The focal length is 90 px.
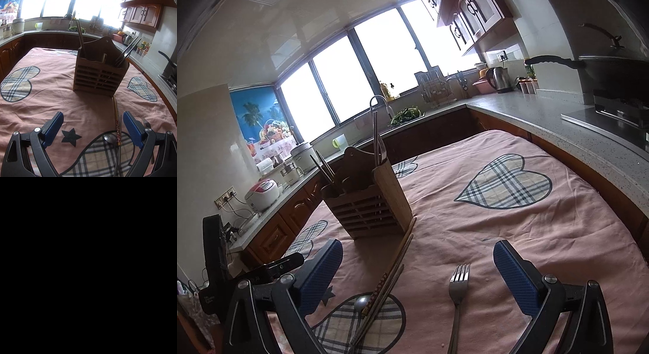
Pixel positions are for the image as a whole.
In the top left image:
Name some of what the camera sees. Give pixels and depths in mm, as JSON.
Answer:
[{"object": "table", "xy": [27, 109], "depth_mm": 182}, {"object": "slatted wooden utensil holder", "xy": [99, 75], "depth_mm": 241}, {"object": "metal fork", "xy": [145, 121], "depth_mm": 232}, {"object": "metal spoon", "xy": [110, 137], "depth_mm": 182}]

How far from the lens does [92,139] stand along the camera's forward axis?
0.568ft

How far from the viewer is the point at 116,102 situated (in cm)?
28.4

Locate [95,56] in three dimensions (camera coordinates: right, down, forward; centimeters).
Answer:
(2.1, -10.0, 25.8)

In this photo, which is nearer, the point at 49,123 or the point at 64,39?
the point at 49,123

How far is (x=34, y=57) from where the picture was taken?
1.304 ft

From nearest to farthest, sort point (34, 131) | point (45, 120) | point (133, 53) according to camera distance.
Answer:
point (34, 131) → point (45, 120) → point (133, 53)

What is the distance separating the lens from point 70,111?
219mm

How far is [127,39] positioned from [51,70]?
1.460 meters

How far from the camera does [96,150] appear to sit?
156 mm

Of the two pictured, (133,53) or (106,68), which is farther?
(133,53)

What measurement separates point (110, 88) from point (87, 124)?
5.31 inches

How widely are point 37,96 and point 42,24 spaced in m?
1.886

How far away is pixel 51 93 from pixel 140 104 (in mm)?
333

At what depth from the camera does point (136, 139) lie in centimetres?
6.5

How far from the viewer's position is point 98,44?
0.239 metres

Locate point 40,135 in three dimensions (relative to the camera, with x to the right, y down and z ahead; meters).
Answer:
(-0.047, 0.045, 0.064)

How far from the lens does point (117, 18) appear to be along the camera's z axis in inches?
53.12
